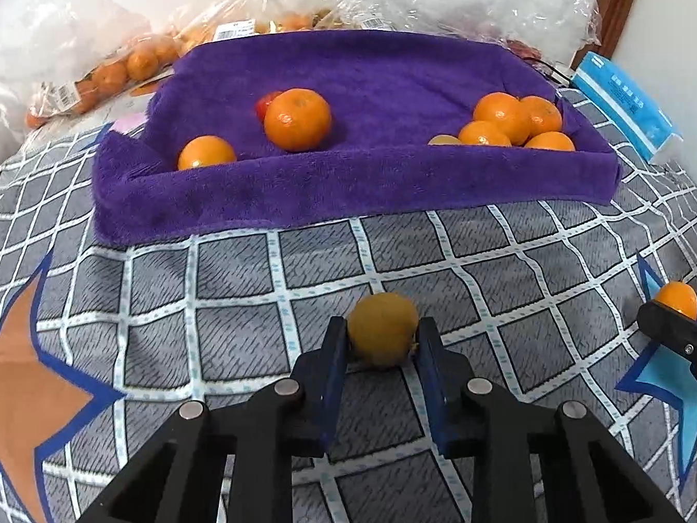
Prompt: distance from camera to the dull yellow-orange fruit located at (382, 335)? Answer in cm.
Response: 11 cm or so.

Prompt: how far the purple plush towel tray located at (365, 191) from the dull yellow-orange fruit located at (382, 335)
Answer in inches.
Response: Close to 3 in.

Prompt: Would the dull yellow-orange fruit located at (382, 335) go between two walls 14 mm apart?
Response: Nope

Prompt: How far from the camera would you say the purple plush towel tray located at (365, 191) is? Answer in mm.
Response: Around 154 mm.

